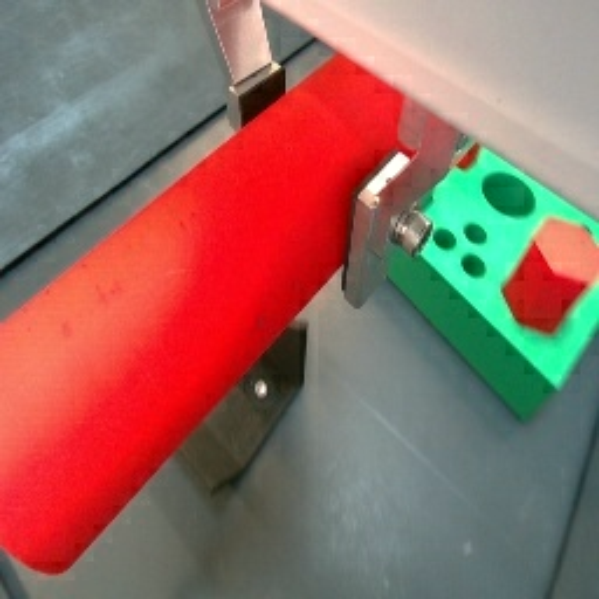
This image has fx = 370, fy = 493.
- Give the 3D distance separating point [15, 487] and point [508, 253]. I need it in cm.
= 37
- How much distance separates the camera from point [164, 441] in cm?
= 11
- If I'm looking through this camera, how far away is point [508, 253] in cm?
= 33
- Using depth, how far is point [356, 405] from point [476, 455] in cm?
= 10
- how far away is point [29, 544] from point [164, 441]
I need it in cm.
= 4
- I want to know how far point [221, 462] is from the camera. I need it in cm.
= 27
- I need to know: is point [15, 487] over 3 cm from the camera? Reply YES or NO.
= YES
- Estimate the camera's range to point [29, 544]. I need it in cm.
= 9
